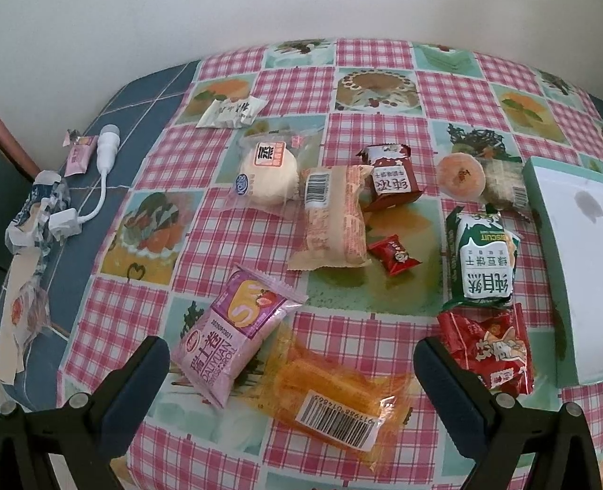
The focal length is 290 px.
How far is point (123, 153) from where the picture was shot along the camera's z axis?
1.383 ft

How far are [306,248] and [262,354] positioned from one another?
0.104 meters

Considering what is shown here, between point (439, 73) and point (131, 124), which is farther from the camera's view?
point (131, 124)

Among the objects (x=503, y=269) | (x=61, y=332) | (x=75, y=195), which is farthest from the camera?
(x=75, y=195)

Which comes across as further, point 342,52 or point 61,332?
point 342,52

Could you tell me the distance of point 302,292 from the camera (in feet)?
0.886

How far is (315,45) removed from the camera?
0.458 meters

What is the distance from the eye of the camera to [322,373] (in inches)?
7.74

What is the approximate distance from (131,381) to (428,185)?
327 millimetres

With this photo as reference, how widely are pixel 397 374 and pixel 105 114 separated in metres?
0.733

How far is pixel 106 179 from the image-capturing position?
1.299 ft

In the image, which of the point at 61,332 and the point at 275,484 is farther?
the point at 61,332

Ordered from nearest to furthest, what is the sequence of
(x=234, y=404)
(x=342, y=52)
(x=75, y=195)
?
(x=234, y=404) < (x=75, y=195) < (x=342, y=52)

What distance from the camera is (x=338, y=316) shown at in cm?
25.8

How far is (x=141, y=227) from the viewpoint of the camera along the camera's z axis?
1.113 feet

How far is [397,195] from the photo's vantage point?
26.9cm

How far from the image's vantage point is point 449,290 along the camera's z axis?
9.67 inches

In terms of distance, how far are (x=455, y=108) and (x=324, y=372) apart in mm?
414

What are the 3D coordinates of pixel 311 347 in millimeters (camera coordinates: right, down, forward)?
(9, 91, 247)

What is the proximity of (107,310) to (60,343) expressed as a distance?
0.325 feet

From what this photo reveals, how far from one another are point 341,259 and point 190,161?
0.269 metres

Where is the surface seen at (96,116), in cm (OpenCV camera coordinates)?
(-48.9, -31.8, 51.8)

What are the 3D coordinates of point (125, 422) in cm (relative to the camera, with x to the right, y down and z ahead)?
(-5.1, 5.1, 6.1)
